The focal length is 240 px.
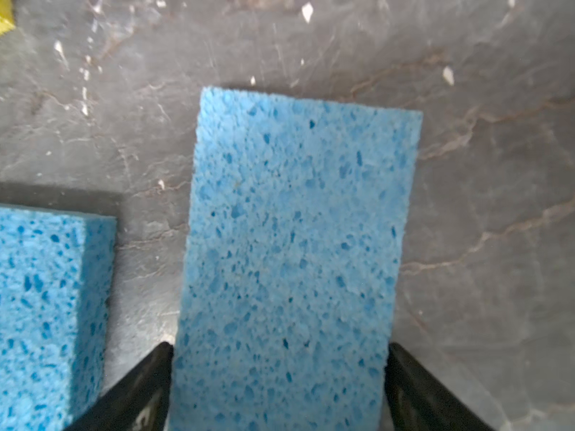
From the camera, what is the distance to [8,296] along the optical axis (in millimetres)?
87

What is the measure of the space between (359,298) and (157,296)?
0.082 m

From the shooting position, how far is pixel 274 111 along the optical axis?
0.082 m

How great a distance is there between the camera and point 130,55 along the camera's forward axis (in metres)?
0.099

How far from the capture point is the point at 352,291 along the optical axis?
81mm

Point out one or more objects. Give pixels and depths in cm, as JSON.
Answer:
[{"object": "clamped blue sponge", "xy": [292, 242], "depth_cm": 8.1}]

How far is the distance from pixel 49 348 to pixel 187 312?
56 millimetres

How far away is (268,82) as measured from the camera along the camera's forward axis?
0.097 m

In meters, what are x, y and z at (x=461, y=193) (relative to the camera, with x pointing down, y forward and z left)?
(-0.008, 0.096, -0.068)

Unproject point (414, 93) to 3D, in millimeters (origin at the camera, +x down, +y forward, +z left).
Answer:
(-44, 95, -49)

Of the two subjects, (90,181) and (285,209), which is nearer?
(285,209)

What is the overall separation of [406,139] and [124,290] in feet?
0.404

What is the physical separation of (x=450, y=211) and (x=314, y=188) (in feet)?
0.189

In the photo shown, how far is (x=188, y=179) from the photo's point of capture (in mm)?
100

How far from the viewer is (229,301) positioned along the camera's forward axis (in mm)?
81

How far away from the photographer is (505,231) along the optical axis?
96 mm
